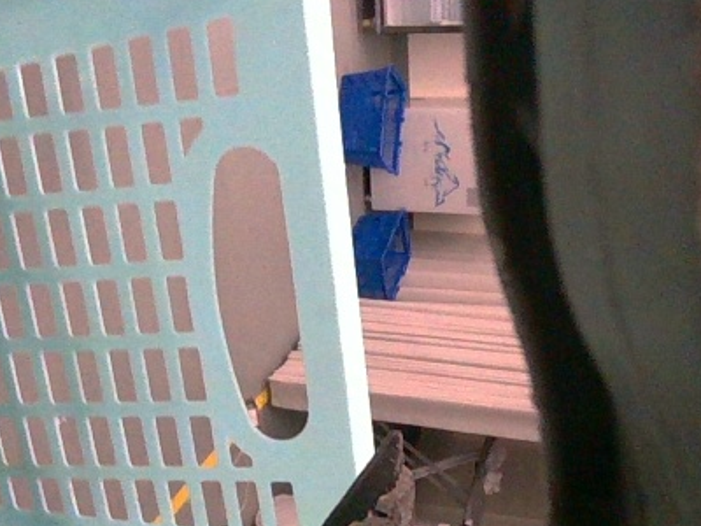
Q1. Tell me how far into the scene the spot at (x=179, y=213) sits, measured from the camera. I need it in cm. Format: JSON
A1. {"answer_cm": 26.9}

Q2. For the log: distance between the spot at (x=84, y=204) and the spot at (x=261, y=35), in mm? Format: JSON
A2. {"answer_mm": 101}

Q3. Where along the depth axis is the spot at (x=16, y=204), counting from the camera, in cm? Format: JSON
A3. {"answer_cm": 30.1}

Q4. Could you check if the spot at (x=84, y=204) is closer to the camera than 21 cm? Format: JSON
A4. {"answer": false}

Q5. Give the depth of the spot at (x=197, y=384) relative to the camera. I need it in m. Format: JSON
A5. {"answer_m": 0.312}

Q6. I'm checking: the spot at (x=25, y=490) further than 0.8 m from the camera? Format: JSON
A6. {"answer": false}

